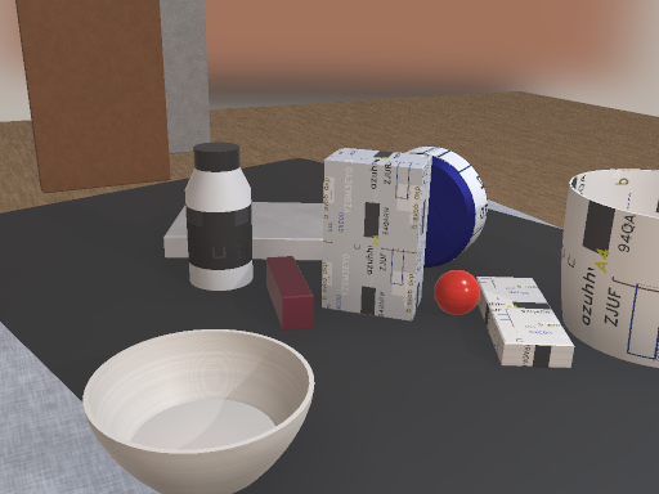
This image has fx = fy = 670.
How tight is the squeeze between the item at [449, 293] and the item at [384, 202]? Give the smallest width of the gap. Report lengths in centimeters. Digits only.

0.9

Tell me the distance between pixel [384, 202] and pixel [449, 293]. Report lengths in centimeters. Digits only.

7.0

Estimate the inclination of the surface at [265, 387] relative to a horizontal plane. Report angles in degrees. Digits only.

60

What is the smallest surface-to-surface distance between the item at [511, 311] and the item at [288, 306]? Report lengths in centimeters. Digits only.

10.5

